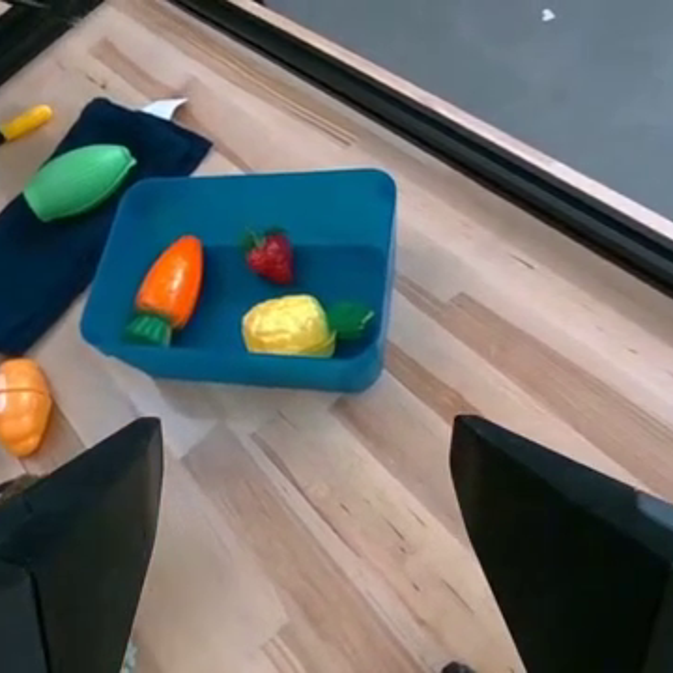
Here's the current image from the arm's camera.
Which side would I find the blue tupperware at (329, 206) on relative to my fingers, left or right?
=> Should be right.
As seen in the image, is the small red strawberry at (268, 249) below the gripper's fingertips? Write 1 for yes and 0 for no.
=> 0.
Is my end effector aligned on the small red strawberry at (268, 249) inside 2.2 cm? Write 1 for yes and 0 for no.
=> 0
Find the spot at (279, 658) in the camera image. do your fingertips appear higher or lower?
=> The fingertips are higher in the camera image.
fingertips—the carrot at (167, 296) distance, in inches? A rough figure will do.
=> 12 in.
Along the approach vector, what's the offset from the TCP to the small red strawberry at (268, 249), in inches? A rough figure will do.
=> Roughly 12 in.
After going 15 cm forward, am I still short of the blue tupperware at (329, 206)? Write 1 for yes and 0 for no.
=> 1
